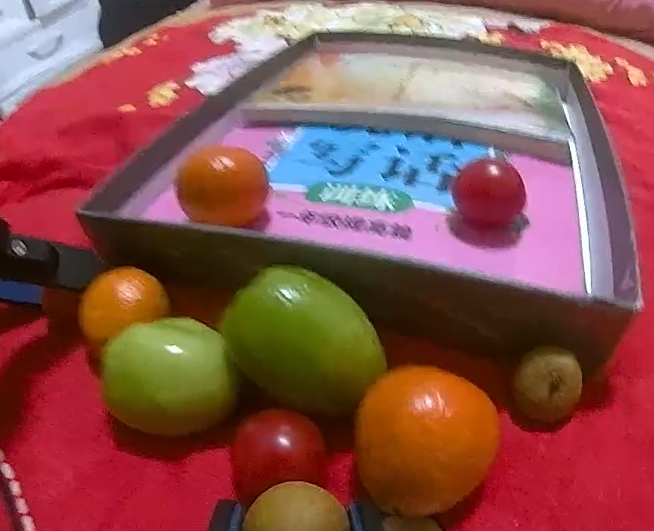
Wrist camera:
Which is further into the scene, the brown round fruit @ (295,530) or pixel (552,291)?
pixel (552,291)

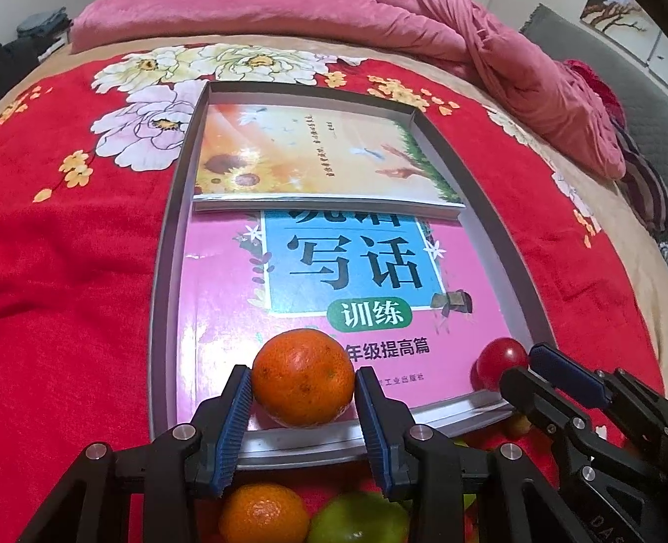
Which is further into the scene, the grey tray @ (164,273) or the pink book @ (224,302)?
pink book

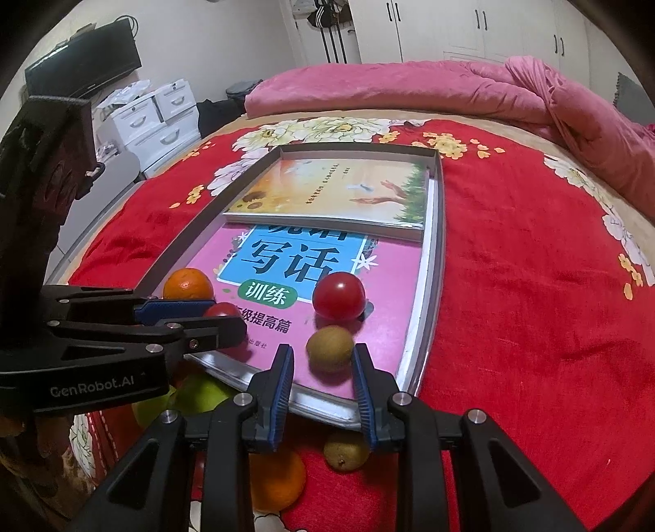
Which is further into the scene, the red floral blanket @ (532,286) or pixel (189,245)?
pixel (189,245)

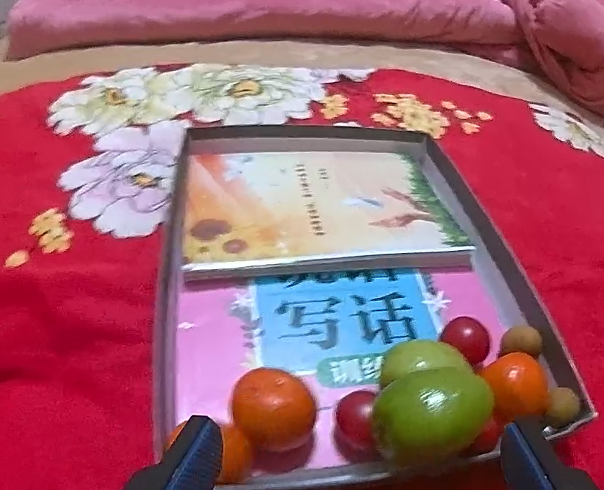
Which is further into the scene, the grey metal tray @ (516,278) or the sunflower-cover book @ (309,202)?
sunflower-cover book

